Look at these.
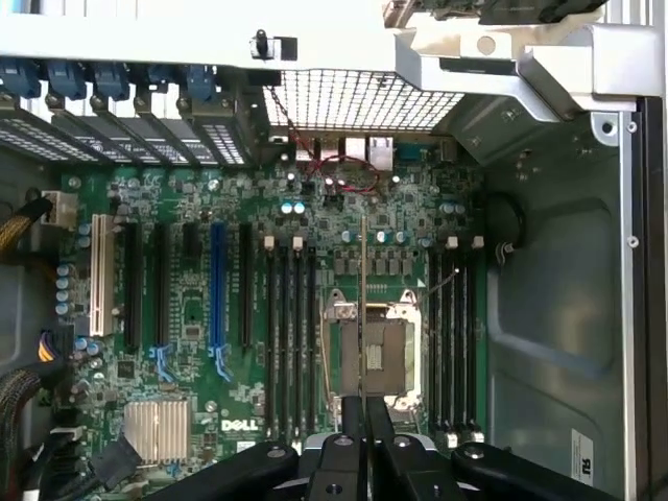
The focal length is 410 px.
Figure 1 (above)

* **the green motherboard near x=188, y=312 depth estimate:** 31 cm.
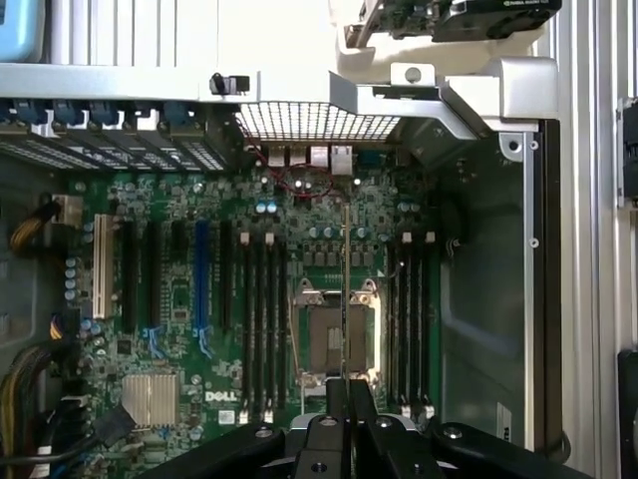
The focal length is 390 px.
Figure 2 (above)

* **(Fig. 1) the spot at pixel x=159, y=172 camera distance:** 31 cm.
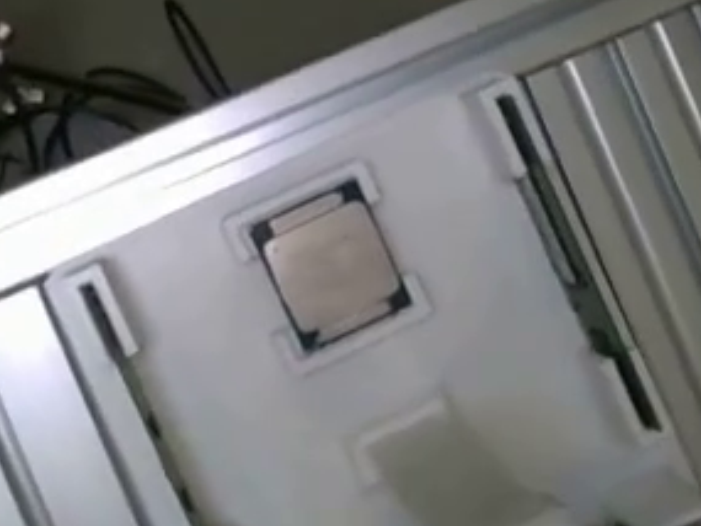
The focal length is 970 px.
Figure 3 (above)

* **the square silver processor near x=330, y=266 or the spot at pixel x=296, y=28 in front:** The square silver processor near x=330, y=266.
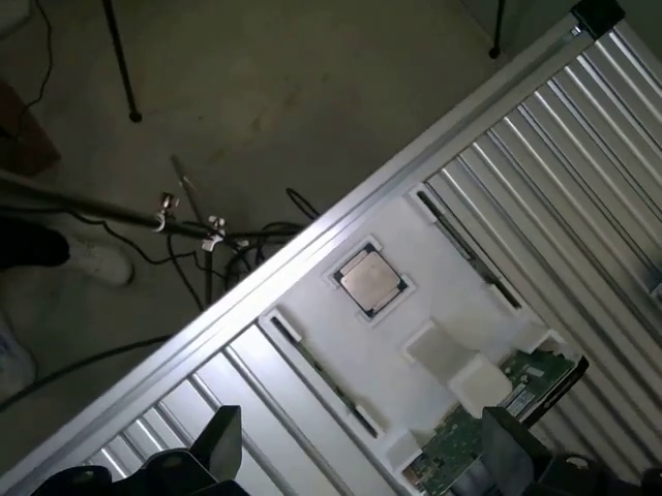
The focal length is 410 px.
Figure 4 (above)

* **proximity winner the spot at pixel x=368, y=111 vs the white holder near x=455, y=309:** The white holder near x=455, y=309.
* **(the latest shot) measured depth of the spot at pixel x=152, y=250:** 122 cm.
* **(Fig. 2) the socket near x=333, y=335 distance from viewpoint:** 34 cm.
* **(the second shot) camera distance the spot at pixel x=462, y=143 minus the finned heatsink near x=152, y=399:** -10 cm.
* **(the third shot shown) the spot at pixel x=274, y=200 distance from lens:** 36 cm.
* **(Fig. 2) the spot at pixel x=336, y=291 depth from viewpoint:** 34 cm.
